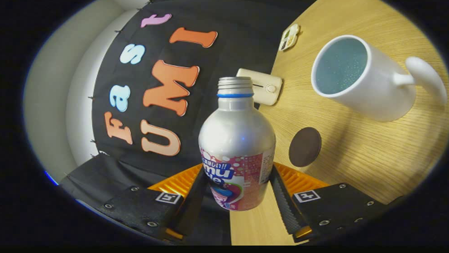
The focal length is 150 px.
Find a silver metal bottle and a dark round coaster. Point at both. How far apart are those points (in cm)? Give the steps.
Silver metal bottle: pixel (236, 134), depth ≈ 10.1 cm
Dark round coaster: pixel (304, 146), depth ≈ 27.6 cm
Offset across the image ≈ 15.9 cm
Depth offset = 27.6 - 10.1 = 17.5 cm
Total distance = √(offset across the image² + depth offset²) = √(15.9² + 17.5²) = 23.6 cm
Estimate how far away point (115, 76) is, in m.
0.721
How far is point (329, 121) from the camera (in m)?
0.227
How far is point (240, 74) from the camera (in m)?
0.455
